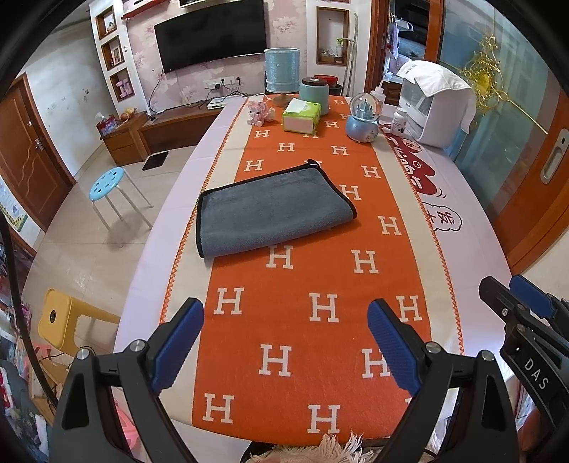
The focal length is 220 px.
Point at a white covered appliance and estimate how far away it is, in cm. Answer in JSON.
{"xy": [436, 103], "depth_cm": 45.3}
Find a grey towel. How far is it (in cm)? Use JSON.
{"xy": [272, 210], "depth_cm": 42.5}
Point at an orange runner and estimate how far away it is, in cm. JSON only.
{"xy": [320, 285], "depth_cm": 34.6}
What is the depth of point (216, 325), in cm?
31.2
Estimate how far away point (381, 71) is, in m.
1.151
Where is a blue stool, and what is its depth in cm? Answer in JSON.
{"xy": [107, 180], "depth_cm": 106.6}
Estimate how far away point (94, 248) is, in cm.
134.3
